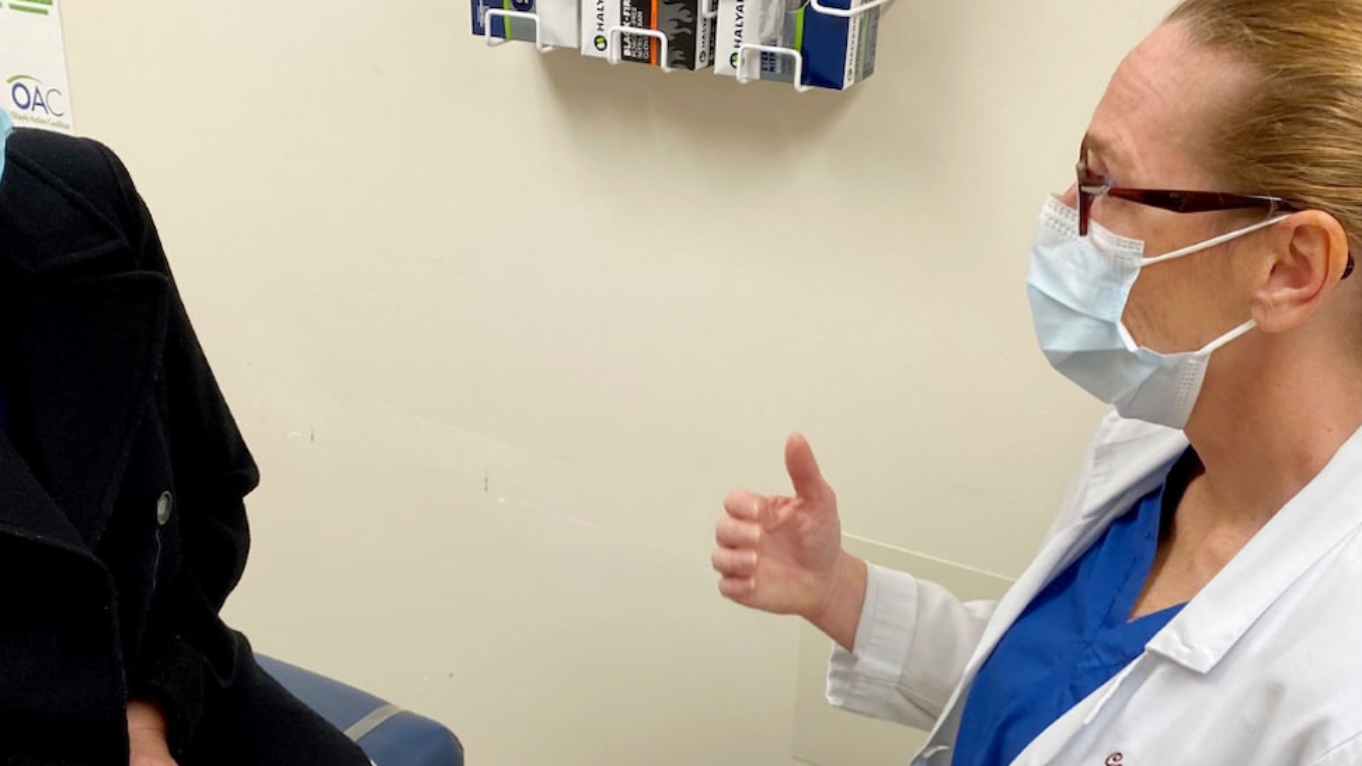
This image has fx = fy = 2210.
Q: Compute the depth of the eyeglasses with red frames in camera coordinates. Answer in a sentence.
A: In camera coordinates, the eyeglasses with red frames has a depth of 1.25 m.
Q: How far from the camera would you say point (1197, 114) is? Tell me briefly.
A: The scene depth at point (1197, 114) is 1.24 m.
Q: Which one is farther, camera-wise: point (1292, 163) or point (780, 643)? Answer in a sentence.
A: Comparing how far point (1292, 163) and point (780, 643) are from the camera, the farther is point (780, 643).
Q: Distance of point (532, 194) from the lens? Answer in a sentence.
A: Seen from the camera, point (532, 194) lies at a depth of 1.92 m.
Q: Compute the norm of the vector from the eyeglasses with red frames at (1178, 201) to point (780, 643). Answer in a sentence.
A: A straight line from the eyeglasses with red frames at (1178, 201) to point (780, 643) would be 0.77 m long.
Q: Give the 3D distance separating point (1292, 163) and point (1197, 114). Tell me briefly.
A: Point (1292, 163) and point (1197, 114) sit about 0.07 m from each other.
